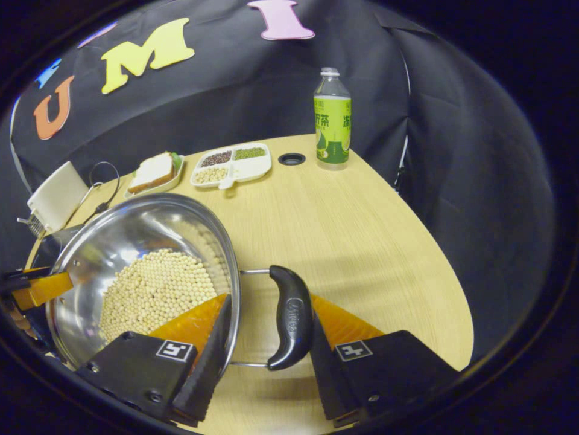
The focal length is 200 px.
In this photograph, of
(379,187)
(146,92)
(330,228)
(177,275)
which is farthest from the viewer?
(146,92)

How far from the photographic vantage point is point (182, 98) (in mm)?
423

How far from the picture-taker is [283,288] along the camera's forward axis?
11.7 cm

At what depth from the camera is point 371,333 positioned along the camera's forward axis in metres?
0.080

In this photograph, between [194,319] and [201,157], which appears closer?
[194,319]

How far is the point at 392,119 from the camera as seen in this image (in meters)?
0.569

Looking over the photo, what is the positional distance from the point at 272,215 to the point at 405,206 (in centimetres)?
19.8

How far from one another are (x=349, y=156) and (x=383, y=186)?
4.92 inches

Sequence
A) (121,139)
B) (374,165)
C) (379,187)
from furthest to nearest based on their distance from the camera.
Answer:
(374,165) > (121,139) > (379,187)

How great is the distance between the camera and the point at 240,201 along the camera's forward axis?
287mm

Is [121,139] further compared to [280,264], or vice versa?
[121,139]

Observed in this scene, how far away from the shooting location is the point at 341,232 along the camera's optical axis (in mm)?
229

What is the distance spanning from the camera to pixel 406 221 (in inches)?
9.20

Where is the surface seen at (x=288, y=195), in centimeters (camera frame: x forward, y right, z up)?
(29.0, -0.1, 3.7)

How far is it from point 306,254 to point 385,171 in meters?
0.727

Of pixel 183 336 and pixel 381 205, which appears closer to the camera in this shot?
pixel 183 336

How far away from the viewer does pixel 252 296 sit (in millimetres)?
172

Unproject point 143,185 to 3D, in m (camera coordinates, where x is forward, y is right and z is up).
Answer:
(0.308, -0.291, 0.078)

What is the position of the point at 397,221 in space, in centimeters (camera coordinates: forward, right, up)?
(23.5, 14.7, -0.5)

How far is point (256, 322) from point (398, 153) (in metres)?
0.840

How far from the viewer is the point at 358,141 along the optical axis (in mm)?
627

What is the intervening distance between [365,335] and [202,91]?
67.6cm

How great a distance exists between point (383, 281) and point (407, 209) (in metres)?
0.137
